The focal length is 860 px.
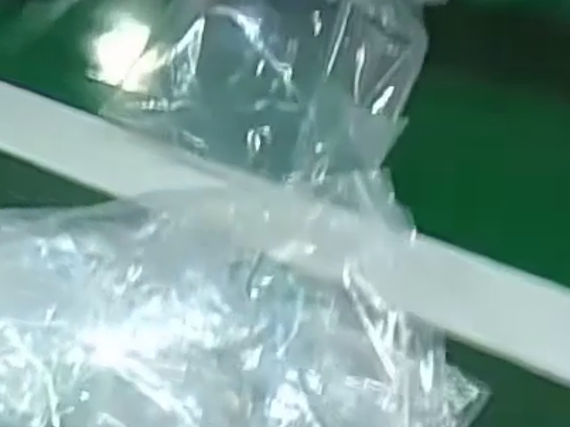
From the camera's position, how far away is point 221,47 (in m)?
0.523

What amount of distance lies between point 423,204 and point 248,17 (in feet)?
0.610

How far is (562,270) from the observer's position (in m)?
0.607

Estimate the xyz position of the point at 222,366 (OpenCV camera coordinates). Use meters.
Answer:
(-0.025, 0.059, 0.331)

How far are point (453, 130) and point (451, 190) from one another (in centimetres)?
4.2

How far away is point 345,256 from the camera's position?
0.408 m

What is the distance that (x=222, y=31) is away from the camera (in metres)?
0.529

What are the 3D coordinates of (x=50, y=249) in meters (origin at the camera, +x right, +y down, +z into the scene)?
(-0.097, 0.015, 0.344)

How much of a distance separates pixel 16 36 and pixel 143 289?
0.390 meters

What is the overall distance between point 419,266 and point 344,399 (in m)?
0.108

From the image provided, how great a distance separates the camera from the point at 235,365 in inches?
13.14

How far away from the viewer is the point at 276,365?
1.114 ft

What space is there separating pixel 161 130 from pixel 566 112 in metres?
0.286

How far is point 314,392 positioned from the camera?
33.9 centimetres

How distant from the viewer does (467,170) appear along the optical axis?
62.0 centimetres

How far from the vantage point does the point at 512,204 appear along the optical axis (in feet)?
2.013

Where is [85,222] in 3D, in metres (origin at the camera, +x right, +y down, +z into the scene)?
(-0.090, 0.004, 0.377)
